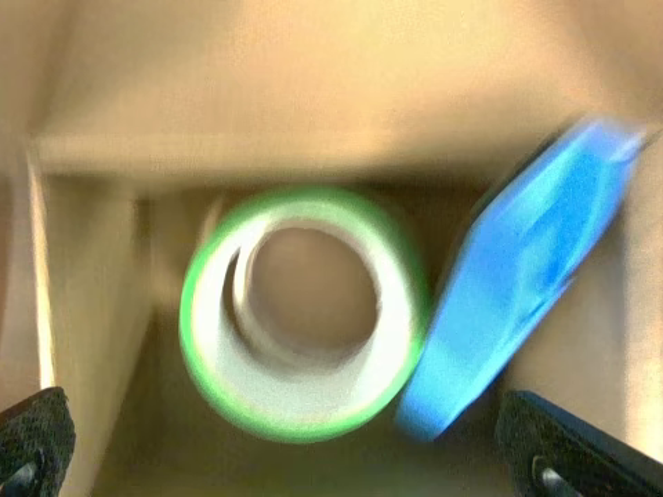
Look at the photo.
Distance from camera to point column 358, row 340 minus distance to point column 149, row 163: what is it?
A: 7.8 centimeters
B: 16.2 centimeters
Answer: A
How far is point column 370, row 283 from point column 15, row 359?
A: 32.6 centimeters
B: 12.2 centimeters
C: 19.9 centimeters
D: 7.4 centimeters
Answer: C
Checking: how far is point column 358, row 340 from point column 149, row 163?
A: 6.6 centimeters
B: 3.1 centimeters
C: 14.0 centimeters
D: 1.5 centimeters
Answer: C
What's the depth of point column 593, row 439 in this frame?
A: 5.2 centimeters
B: 3.7 centimeters
C: 7.4 centimeters
D: 10.4 centimeters
Answer: C
